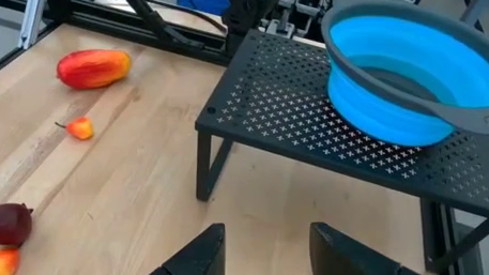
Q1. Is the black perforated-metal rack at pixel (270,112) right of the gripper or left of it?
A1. For the black perforated-metal rack at pixel (270,112), it's right.

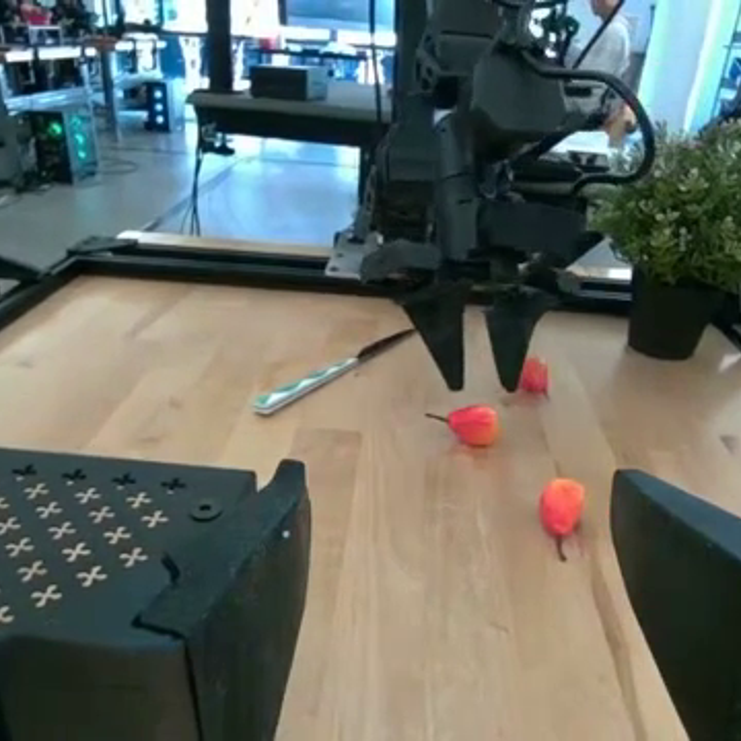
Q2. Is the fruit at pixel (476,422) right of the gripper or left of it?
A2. For the fruit at pixel (476,422), it's right.

